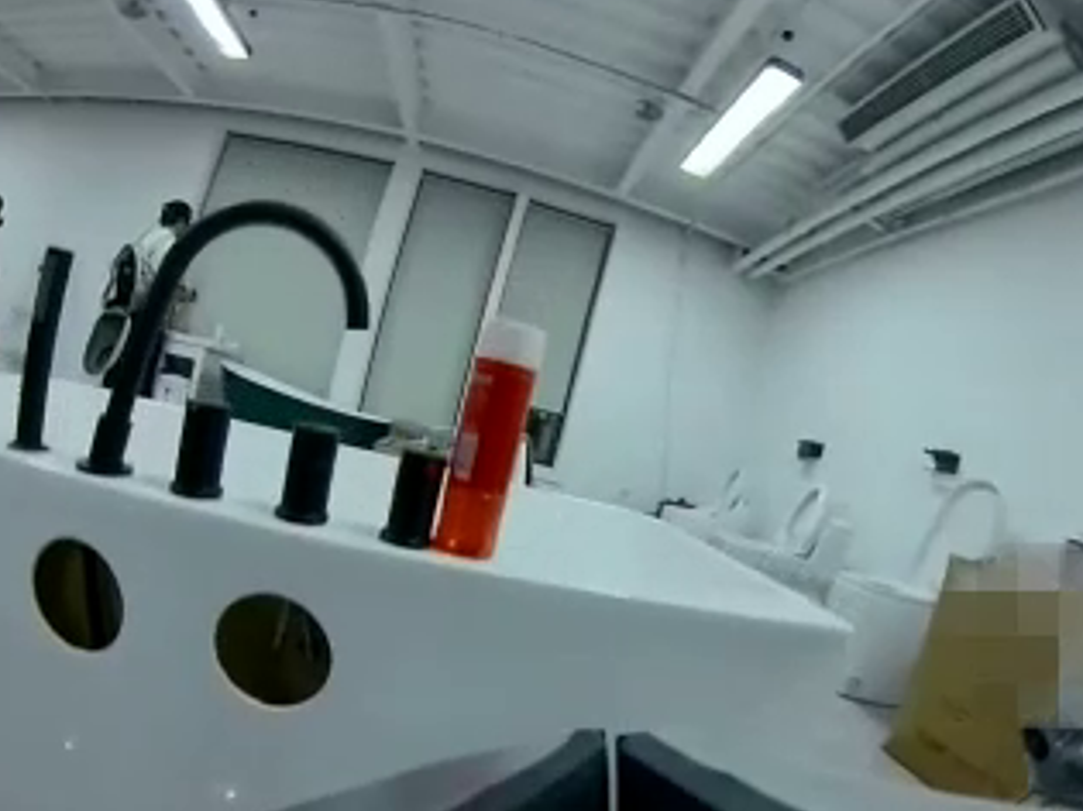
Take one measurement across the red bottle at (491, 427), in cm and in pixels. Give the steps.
True size ≈ 21.6 cm
Opposite edges: (462, 559), (515, 325)
Size in the image = √((515 - 462)² + (559 - 325)²) = 240 px
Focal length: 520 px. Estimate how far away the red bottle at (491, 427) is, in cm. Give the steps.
Distance from the camera = focal length · true size / size in the image = 520 · 21.6 / 240 = 46.8 cm
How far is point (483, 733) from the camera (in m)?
0.474
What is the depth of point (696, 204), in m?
4.007
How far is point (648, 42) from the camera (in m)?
2.351
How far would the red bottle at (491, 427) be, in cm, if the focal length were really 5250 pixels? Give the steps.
Distance from the camera = focal length · true size / size in the image = 5250 · 21.6 / 240 = 472.5 cm
